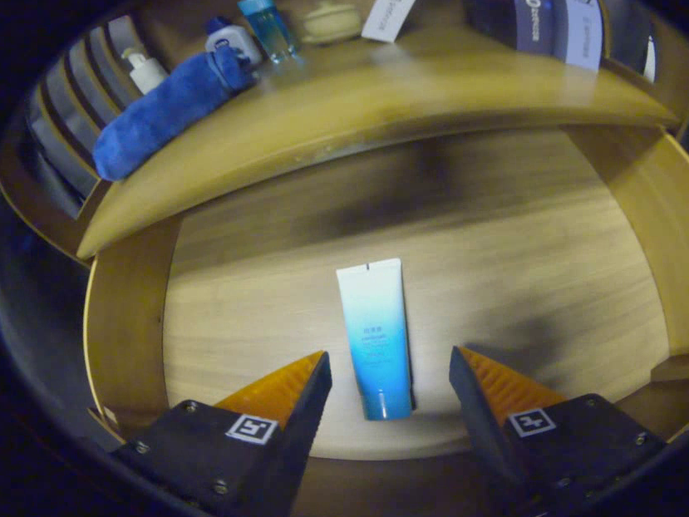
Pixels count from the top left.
I want to know how far the countertop @ (383,101) is from the camera. Use m. Reply in plain English. Roughly 0.117 m.
Which is the far one, the spot at pixel (495,289) or the spot at pixel (300,407)? Reply in plain English. The spot at pixel (495,289) is the more distant one.
Quick one: depth of the spot at pixel (198,130)? Use m. Reply in plain English. The spot at pixel (198,130) sits about 0.180 m away.
Tell me if the spot at pixel (605,321) is nearer to the camera than 0.05 m. No.
Between the spot at pixel (605,321) and the countertop @ (383,101), what's the distance? Use m. Reply in plain English. Somewhere around 0.214 m.
Distance from camera: which is greater, the spot at pixel (353,329) or the spot at pixel (226,292)? Reply in plain English. The spot at pixel (226,292) is the more distant one.
Say the depth of the spot at pixel (467,245). Use m. Reply in plain English. 0.182 m, roughly.
